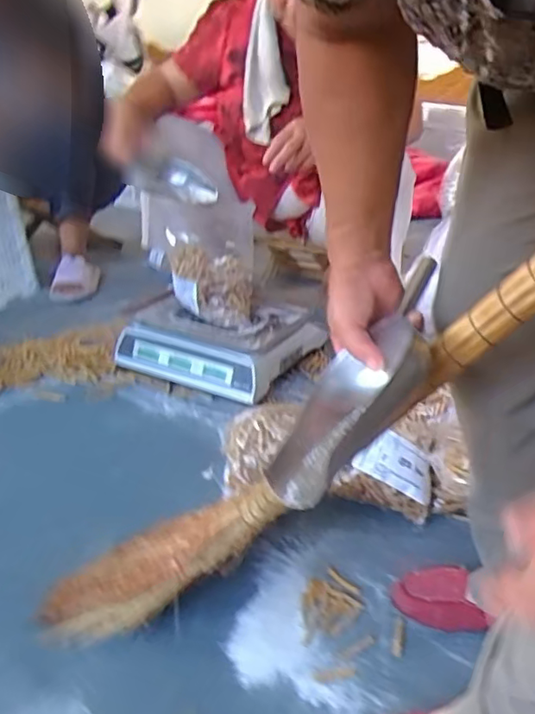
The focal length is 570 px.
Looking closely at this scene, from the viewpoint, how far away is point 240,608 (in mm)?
701

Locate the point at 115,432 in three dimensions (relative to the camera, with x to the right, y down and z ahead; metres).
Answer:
(-0.277, 0.145, 1.088)

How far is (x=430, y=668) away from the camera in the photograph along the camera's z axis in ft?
2.00

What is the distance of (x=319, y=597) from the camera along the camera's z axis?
0.70 metres

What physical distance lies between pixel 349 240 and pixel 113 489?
68.7cm

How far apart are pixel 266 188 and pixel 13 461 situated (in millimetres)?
776

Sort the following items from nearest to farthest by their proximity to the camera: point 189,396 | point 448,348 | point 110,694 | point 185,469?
point 448,348
point 110,694
point 185,469
point 189,396

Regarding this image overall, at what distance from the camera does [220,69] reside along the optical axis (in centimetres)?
133.8

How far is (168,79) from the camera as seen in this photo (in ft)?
4.64

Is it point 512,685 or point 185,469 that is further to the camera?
point 185,469

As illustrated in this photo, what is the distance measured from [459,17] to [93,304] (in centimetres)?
156.6

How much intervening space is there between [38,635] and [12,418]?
0.51m

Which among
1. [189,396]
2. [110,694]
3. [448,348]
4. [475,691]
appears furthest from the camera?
[189,396]

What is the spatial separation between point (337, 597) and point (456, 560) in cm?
19.4

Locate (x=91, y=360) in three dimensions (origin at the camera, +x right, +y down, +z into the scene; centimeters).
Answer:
(-37.6, 1.4, 129.4)

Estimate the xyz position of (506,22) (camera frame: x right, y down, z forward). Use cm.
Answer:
(8.5, -11.8, 20.1)

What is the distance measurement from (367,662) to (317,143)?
21.76 inches

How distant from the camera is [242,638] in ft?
2.17

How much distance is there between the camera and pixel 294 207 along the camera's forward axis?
4.504ft

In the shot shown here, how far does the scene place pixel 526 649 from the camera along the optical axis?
1.481 feet

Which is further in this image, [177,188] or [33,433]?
[177,188]

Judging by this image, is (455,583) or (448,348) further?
(455,583)

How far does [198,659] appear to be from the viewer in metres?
0.64
